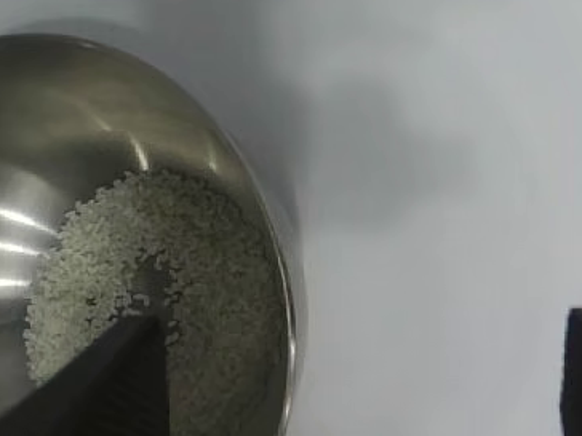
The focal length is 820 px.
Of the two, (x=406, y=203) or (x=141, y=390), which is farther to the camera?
(x=406, y=203)

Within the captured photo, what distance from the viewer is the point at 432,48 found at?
0.340 m

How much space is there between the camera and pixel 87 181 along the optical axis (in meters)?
0.365

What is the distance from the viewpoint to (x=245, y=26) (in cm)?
36.6

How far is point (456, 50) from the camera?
1.107ft

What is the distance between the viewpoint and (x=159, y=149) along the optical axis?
356mm

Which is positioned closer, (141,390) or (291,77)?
(141,390)

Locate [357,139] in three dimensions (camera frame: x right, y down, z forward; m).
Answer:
(0.028, -0.033, 0.347)

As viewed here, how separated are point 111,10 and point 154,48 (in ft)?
0.098

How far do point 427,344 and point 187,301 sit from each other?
0.337ft

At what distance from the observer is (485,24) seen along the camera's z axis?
1.097ft

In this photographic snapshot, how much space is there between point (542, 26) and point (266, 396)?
188 millimetres

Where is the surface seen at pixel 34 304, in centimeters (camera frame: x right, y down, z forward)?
(-11.1, 3.7, 37.3)

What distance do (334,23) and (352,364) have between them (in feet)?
0.481

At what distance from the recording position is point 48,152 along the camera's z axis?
35.2 cm

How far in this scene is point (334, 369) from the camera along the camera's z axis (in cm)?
34.4

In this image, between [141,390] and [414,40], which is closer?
[141,390]

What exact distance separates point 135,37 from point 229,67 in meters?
0.049

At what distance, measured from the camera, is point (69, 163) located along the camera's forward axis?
1.178 ft

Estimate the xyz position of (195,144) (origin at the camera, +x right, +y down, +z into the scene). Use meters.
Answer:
(-0.040, -0.031, 0.345)

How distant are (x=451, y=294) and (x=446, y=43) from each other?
0.105 m
